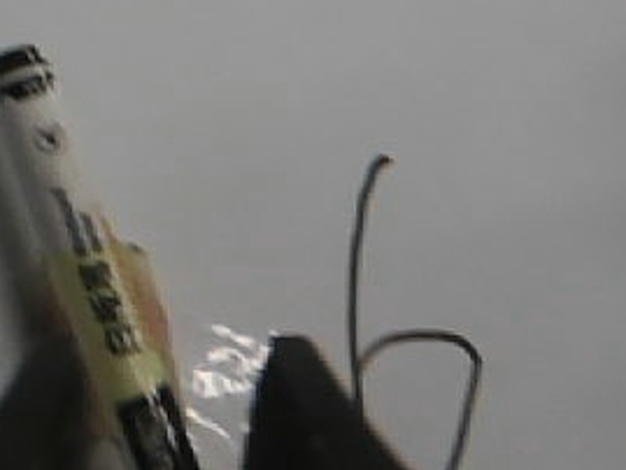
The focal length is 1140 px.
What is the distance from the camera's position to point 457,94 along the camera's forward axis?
340 millimetres

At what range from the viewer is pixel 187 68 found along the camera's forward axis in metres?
0.287

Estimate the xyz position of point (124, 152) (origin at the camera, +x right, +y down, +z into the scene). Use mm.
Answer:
(-45, -19, 273)

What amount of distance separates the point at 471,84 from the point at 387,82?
0.032m

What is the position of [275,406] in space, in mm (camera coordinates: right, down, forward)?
(-3, 14, 101)

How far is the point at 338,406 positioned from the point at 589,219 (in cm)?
27.9

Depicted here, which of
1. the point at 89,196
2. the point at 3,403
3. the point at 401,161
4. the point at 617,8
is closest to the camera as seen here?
the point at 3,403

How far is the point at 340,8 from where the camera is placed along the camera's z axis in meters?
0.320

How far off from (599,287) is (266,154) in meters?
0.121

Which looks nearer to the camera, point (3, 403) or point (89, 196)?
point (3, 403)

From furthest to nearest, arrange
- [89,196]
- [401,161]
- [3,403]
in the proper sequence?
1. [401,161]
2. [89,196]
3. [3,403]

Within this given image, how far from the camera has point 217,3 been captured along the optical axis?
0.295m

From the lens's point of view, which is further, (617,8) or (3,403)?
(617,8)

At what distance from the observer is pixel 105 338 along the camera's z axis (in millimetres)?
234

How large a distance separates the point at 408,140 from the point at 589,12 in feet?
0.317

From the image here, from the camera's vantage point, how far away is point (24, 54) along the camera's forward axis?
8.98 inches

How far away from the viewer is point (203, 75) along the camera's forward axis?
28.9 centimetres

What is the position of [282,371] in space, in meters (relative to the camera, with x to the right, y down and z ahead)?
(-0.003, 0.012, 0.106)

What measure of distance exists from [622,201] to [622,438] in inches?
2.82

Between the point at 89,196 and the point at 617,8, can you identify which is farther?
the point at 617,8

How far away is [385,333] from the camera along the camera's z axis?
311mm

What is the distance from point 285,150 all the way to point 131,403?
20.7 cm

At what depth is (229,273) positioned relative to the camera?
286 mm
